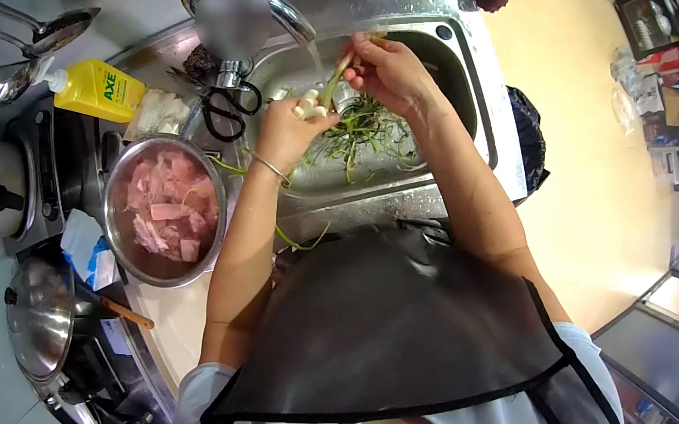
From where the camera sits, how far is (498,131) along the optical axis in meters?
0.523

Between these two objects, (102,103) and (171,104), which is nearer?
(102,103)

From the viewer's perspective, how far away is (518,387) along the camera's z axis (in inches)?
5.53

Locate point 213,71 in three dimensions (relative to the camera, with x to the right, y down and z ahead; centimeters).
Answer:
(-23.4, -26.3, 46.2)

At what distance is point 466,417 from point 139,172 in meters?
0.554

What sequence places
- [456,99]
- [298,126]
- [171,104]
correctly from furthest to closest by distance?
[456,99] → [171,104] → [298,126]

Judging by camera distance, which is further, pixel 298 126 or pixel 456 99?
pixel 456 99

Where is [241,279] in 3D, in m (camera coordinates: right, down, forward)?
(-0.107, 0.073, 0.301)

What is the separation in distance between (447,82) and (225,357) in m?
0.665

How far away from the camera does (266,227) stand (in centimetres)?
31.1

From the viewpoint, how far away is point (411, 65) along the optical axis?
266 millimetres

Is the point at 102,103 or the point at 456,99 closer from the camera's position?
the point at 102,103

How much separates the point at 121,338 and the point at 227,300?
49.5cm

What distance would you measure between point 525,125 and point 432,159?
0.860 meters

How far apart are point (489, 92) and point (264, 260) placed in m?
0.541

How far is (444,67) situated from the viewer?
579 mm

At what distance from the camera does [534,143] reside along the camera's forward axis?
2.896ft

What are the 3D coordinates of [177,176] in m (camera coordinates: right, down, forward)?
(-0.272, -0.060, 0.434)

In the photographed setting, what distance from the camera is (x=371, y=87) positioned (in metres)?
0.318

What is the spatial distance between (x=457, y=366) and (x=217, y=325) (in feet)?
0.836

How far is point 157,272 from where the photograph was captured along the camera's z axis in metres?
0.455

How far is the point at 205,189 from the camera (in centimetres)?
44.4

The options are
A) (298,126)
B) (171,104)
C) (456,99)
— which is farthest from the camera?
(456,99)
